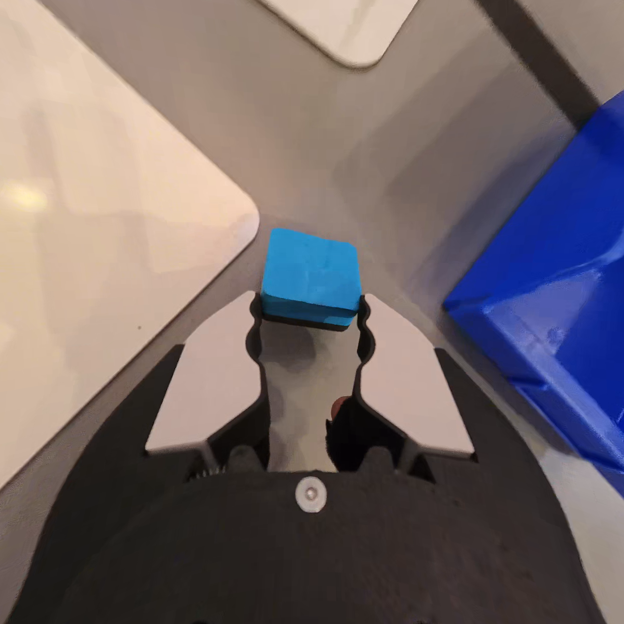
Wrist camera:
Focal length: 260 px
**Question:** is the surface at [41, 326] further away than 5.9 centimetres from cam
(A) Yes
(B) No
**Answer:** A

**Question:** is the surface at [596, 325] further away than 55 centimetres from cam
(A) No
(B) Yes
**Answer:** A

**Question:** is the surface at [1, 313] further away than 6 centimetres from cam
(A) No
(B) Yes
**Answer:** B

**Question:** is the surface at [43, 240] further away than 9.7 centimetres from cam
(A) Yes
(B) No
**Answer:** A

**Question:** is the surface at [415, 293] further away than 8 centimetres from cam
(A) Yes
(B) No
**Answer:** A

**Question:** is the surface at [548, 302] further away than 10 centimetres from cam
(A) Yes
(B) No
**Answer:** A

